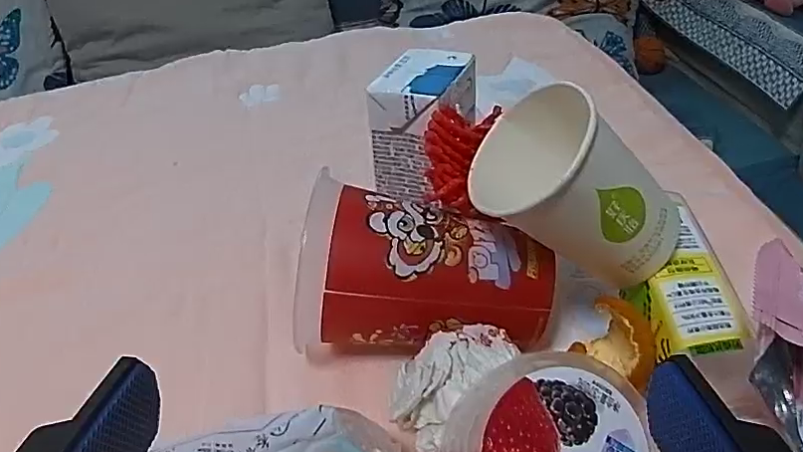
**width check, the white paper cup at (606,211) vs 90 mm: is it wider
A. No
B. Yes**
A. No

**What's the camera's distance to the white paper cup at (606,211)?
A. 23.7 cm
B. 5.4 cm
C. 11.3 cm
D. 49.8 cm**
A. 23.7 cm

